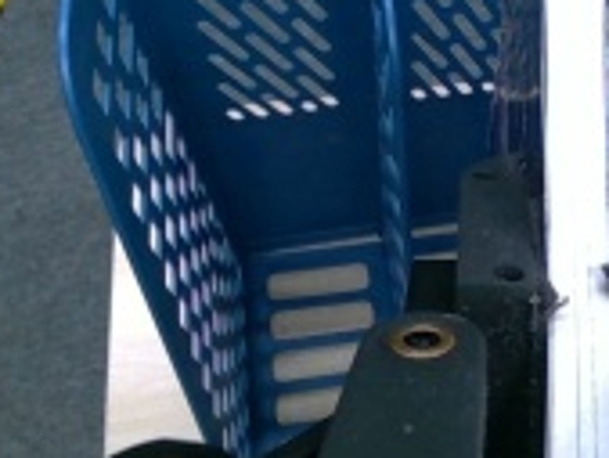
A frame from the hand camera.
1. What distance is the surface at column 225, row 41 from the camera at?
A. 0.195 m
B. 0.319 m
B
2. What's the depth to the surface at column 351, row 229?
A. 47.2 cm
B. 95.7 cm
A
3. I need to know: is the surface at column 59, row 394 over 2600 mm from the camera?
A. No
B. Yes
A
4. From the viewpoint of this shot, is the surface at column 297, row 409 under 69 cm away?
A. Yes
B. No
A
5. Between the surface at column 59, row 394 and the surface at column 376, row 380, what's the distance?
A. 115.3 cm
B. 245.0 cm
A
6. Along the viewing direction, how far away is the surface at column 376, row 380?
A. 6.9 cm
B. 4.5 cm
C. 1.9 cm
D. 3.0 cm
A
